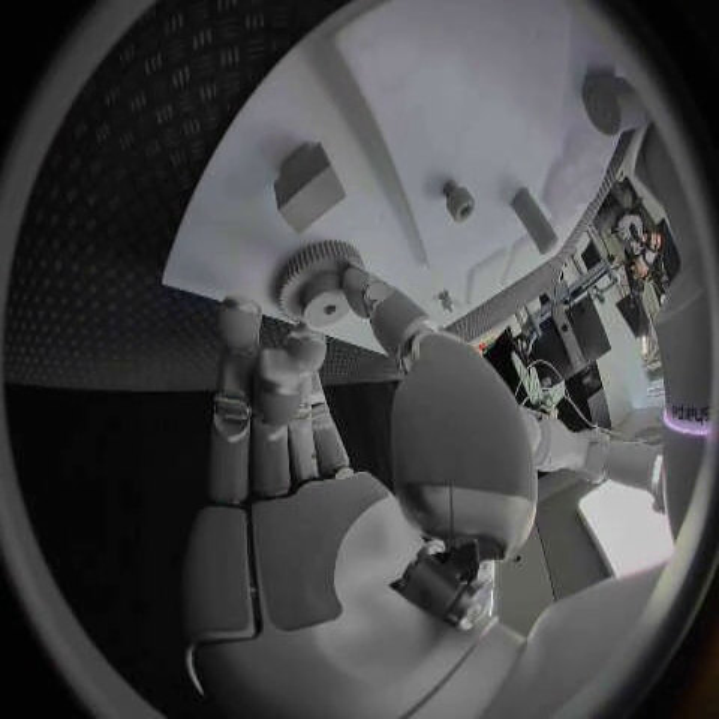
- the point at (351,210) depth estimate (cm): 9.5
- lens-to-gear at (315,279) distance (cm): 11.3
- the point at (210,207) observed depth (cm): 6.2
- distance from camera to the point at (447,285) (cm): 21.4
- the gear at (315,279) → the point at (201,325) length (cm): 9.0
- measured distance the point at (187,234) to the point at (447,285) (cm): 23.6
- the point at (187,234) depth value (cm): 6.5
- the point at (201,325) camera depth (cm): 12.1
